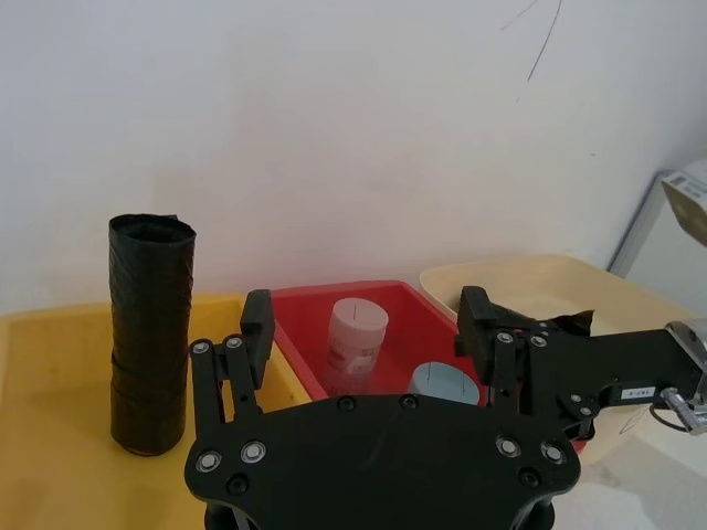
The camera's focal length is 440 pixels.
- Is point (291, 334) in excess of 1000 mm from the lens? Answer yes or no.
- No
- What's the distance to the bag at (150, 332) from the camera position? Reply in plain English.
- The distance from the camera to the bag at (150, 332) comes out to 260 mm.
- What's the depth of point (399, 253) in this frame? Reply in plain English.
- The depth of point (399, 253) is 546 mm.
- Give the 3D distance separating the bag at (150, 332) and point (291, 334). Reply in plain English.
- The estimated distance from point (291, 334) to the bag at (150, 332) is 200 mm.
